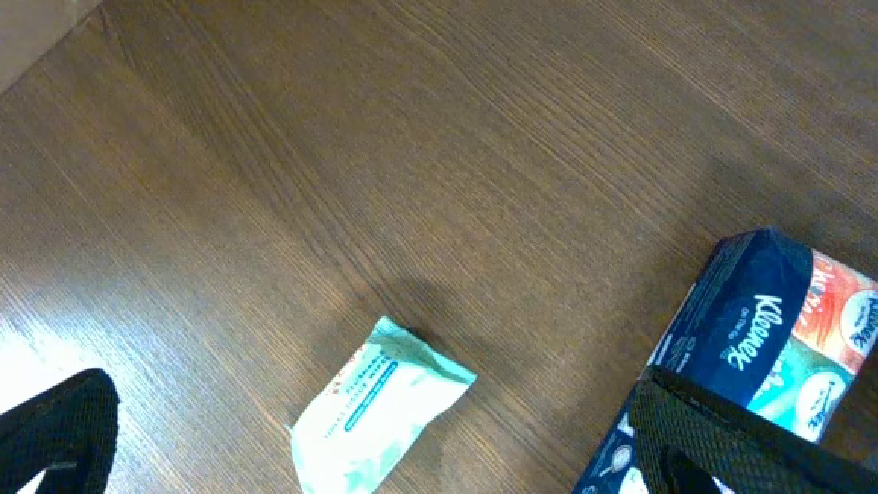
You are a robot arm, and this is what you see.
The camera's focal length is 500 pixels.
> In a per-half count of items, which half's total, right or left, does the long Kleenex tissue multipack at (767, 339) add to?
right
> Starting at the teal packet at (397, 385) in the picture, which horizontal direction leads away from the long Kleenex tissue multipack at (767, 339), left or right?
left
